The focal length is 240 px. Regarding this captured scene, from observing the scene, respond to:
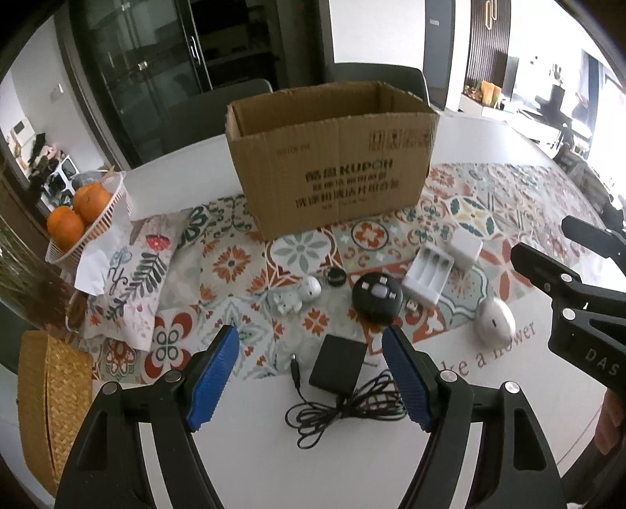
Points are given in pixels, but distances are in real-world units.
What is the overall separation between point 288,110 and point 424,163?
203 mm

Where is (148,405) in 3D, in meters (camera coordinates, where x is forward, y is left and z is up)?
(0.055, 0.053, -0.045)

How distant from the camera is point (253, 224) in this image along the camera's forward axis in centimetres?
33.9

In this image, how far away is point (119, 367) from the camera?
0.23 meters

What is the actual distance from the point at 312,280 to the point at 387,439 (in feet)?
0.59

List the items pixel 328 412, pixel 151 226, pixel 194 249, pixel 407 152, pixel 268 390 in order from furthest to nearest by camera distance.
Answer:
pixel 194 249 > pixel 151 226 > pixel 407 152 > pixel 268 390 > pixel 328 412

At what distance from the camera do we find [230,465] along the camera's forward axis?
0.560 ft

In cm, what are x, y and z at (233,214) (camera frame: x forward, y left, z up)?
(35.7, 11.9, 8.1)

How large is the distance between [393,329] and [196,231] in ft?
1.11

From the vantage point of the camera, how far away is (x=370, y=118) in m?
0.20

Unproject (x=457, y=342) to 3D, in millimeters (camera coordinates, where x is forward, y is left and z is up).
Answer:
(218, -162, -84)

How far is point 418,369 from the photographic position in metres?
0.08

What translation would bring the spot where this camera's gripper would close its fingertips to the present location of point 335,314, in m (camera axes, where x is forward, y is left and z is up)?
(0.124, -0.028, -0.017)

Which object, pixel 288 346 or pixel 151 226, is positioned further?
pixel 151 226

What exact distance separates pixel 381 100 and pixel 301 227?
0.800 ft

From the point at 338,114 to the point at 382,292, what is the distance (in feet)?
0.90

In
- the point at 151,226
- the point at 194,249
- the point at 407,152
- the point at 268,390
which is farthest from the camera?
the point at 194,249

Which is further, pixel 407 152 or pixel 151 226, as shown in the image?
pixel 151 226

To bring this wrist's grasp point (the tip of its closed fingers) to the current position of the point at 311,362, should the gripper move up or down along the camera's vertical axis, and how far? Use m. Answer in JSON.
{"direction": "down", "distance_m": 0.061}

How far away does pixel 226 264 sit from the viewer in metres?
0.30

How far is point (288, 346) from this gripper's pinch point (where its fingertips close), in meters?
0.12

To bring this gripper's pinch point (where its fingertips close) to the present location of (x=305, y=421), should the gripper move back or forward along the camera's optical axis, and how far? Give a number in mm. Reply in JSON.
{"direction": "forward", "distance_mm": 54}

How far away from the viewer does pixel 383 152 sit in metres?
0.23

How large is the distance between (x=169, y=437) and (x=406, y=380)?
3.35 inches

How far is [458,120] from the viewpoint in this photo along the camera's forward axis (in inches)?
20.60

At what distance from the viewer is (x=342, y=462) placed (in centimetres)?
16.9

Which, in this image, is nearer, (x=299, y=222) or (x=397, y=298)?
(x=397, y=298)
